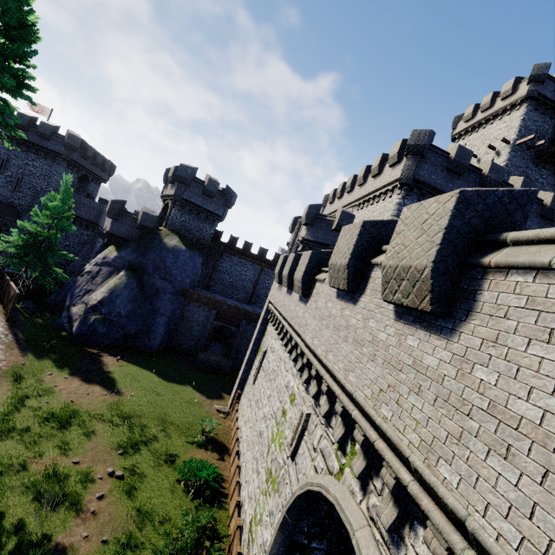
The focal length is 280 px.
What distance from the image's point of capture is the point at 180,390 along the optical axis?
19.5m

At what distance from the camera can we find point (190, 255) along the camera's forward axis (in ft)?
89.6

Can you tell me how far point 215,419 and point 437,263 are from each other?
58.2ft

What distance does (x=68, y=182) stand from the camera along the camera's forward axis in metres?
23.9

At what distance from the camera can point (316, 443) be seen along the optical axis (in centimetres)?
724

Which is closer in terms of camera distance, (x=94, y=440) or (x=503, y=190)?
(x=503, y=190)

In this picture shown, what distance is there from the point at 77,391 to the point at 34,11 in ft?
64.6

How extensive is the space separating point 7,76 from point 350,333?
19.4 m

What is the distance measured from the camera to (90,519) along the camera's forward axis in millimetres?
9562

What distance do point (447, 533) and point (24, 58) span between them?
23.1 m

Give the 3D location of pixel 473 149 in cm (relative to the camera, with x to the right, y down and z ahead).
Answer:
(2356, -1534, 3328)

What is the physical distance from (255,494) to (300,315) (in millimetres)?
6723

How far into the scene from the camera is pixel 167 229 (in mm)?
28828

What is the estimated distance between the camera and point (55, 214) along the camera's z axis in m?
23.0

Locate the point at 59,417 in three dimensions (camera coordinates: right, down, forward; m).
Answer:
(-10.39, 6.67, 13.22)

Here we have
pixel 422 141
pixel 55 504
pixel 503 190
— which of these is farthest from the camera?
pixel 422 141

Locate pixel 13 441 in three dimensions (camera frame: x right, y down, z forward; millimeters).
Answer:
(-10802, 6722, 11352)

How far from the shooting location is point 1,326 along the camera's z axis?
17.6 meters

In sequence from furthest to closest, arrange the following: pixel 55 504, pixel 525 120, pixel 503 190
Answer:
pixel 525 120
pixel 55 504
pixel 503 190

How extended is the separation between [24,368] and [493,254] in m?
21.7

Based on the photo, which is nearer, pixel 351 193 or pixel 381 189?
pixel 381 189

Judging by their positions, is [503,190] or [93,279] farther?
[93,279]

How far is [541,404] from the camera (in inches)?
102
